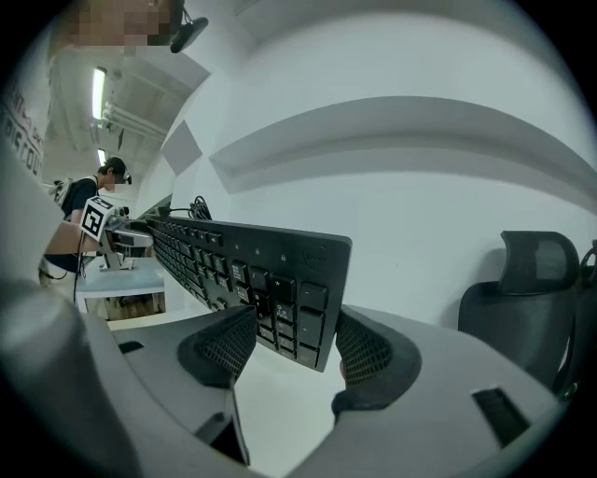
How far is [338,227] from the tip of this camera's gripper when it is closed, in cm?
36.9

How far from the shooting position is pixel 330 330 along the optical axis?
72mm

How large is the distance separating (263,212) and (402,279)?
55.4 cm

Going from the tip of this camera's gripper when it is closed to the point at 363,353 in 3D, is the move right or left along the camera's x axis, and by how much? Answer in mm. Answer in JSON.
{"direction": "right", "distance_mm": 40}

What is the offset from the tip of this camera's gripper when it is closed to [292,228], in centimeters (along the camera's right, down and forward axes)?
(-1.3, -7.9, 40.5)

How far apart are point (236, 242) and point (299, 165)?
0.527 meters

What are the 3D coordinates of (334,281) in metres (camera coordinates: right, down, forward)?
(0.018, 0.022, 0.065)

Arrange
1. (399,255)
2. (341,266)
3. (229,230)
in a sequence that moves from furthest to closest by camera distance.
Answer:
(399,255)
(229,230)
(341,266)

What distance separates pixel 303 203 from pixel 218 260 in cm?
43.7

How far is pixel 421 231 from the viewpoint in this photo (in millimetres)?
327

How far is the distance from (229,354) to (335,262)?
0.240 ft

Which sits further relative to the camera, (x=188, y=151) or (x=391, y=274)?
(x=188, y=151)

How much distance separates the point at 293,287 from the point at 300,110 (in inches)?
19.78

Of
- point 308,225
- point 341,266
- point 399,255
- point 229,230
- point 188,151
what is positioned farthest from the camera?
point 188,151

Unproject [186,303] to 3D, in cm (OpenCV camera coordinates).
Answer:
(-50.5, 30.9, 50.1)

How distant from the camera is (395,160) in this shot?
1.225 feet

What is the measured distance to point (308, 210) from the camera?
1.619 feet

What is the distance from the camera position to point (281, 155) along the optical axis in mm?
575

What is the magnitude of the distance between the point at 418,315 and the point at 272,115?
79.5 centimetres

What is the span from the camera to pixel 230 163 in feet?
2.128

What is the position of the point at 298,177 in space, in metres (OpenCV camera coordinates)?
(0.004, -0.224, 0.525)

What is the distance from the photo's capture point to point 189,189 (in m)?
0.567

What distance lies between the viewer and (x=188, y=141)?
0.516 meters

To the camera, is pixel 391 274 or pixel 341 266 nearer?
pixel 341 266

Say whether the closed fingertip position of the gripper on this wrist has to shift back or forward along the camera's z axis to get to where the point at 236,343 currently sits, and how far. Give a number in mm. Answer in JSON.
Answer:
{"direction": "back", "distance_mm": 43}

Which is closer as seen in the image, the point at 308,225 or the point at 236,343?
the point at 236,343

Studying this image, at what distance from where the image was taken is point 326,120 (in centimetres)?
37.6
